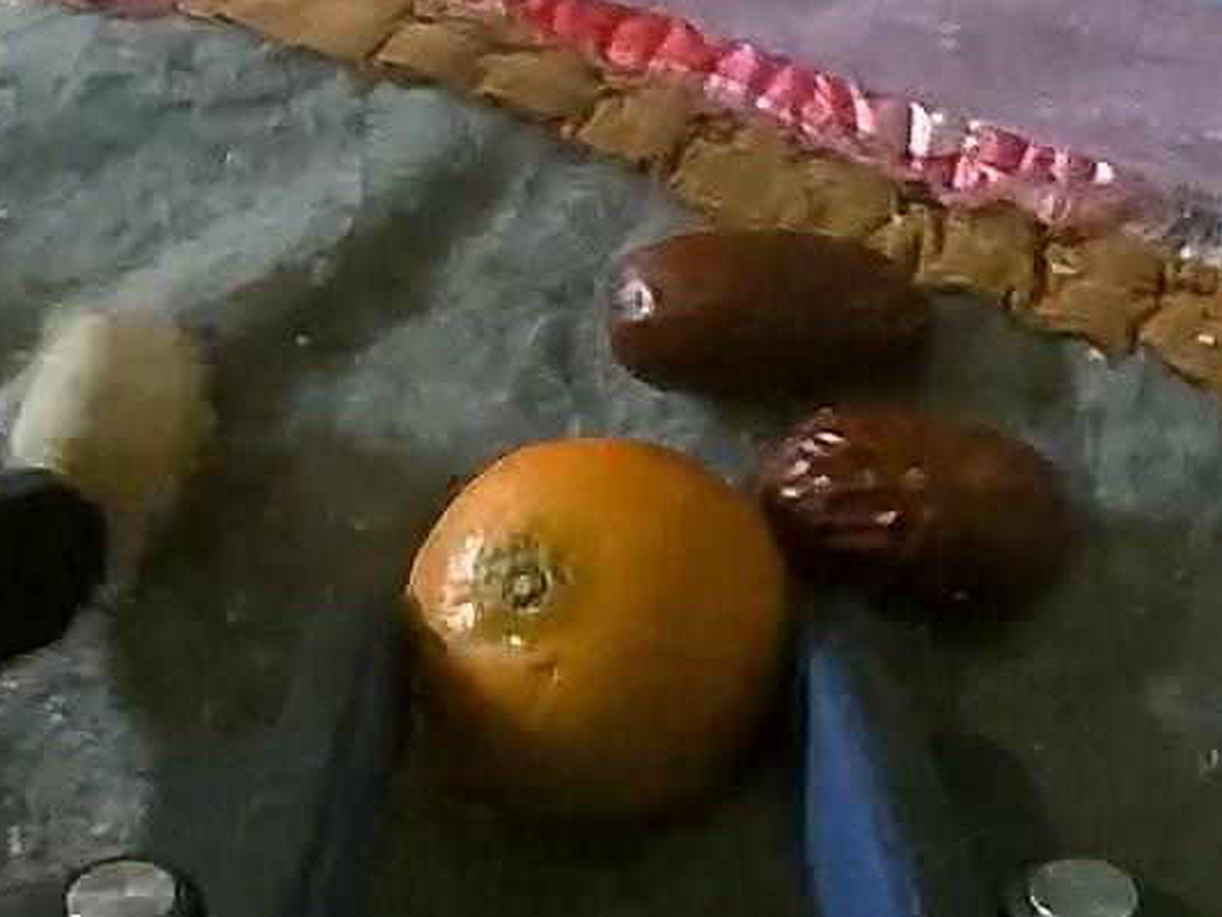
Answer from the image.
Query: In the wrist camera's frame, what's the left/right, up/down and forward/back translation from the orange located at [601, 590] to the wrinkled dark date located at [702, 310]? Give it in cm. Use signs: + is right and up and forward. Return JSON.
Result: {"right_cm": 1.0, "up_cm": 2.1, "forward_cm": 2.9}
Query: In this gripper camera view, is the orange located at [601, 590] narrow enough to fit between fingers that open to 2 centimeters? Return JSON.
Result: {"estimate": false}
